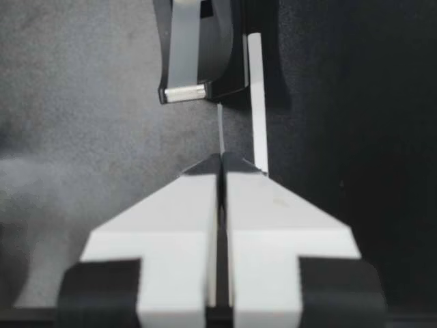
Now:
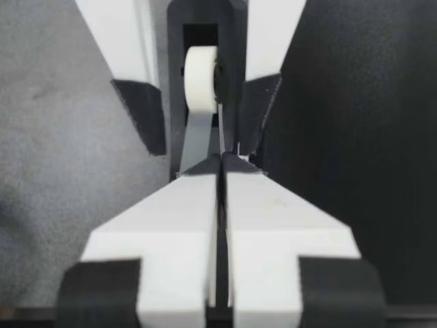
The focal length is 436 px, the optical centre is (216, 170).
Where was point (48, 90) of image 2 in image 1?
[34, 16]
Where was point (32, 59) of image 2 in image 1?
out of view
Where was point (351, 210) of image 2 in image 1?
[400, 100]
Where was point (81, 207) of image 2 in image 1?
[88, 141]
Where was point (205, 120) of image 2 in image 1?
[195, 10]
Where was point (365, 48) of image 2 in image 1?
out of view
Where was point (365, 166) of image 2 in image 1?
[414, 39]
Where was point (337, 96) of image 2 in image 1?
out of view
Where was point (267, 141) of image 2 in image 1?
[283, 29]
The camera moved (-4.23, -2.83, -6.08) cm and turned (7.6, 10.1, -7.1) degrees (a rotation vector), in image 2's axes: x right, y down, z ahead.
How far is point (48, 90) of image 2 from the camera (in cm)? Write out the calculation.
Match in image 1: (34, 16)
Lens distortion: small
Corrected for the turn = (34, 16) rotated by (-7.6, -10.1, 7.1) degrees = (-35, 41)
Disparity in x = -35 - 48 = -83 px
Pixels from centre = -35 - 216 = -251 px
Depth = (focal length · move right - pixels from centre · move ahead) / disparity = (436 · (-4.23) - (-251) · (-6.08)) / (-83) = (-1844.28 - 1526.08) / (-83) = -3370.36 / (-83) = 40.6 cm
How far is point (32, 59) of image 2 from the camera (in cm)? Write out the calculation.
Match in image 1: out of view, so can't triangulate
Estimated depth ≈ 41.1 cm
